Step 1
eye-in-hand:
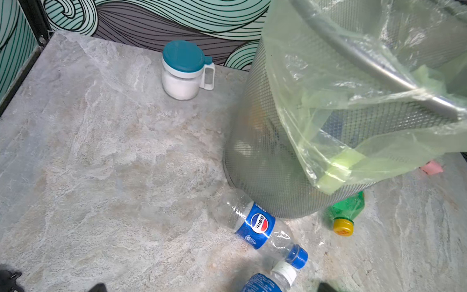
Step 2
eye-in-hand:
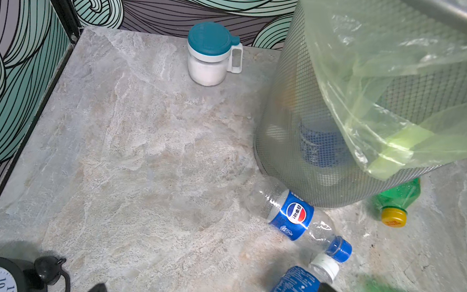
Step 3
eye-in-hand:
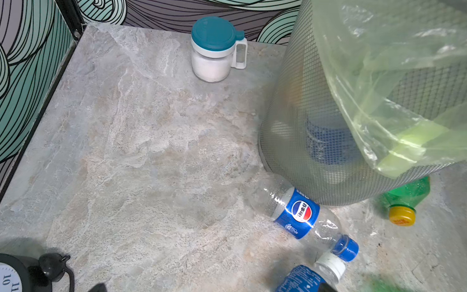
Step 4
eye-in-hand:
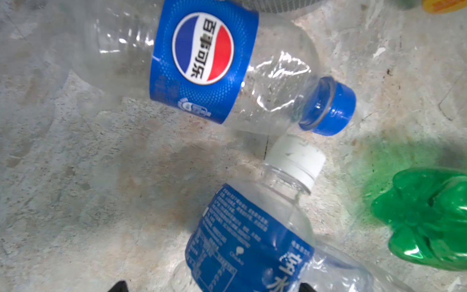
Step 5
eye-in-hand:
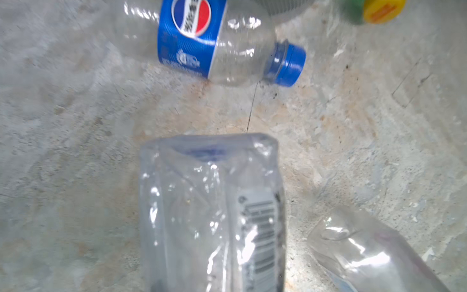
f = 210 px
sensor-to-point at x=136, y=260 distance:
16.7 cm
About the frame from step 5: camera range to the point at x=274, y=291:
6.3 cm
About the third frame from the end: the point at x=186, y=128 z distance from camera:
39.8 cm
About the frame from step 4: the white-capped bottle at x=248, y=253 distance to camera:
9.6 cm
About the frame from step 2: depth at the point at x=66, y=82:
40.9 cm
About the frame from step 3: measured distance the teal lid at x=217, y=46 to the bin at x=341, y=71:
27.7 cm
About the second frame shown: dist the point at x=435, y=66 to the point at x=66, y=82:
52.7 cm
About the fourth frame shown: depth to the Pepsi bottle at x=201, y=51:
9.6 cm
